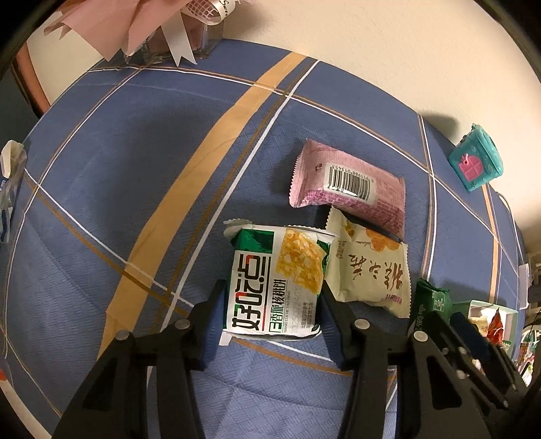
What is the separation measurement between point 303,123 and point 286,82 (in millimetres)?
80

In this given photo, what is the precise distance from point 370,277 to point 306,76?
256 mm

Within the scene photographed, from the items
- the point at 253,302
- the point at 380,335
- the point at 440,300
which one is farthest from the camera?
the point at 440,300

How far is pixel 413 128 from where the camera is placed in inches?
8.90

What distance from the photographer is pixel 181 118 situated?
6.65 inches

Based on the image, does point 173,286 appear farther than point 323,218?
No

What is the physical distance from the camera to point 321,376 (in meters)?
0.12

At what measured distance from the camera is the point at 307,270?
0.11 m

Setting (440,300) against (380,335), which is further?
(440,300)

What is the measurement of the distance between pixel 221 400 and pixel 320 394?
0.07 meters

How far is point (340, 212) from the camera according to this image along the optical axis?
149 mm

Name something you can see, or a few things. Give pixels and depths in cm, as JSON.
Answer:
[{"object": "tablecloth", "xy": [135, 169], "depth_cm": 14.7}, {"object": "cream pack", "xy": [369, 270], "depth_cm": 13.3}, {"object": "pink pack", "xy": [348, 186], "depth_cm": 13.0}, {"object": "green-and-white snack pack", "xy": [276, 282], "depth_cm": 10.6}]

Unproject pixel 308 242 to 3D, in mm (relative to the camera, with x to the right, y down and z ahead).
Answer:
(21, 6, 112)

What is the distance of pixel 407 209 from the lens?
173 mm

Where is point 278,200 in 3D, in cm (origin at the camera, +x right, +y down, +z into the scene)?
(0.6, -2.4, 15.6)

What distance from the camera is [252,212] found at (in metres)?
0.15

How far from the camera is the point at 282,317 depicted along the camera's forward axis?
101 mm
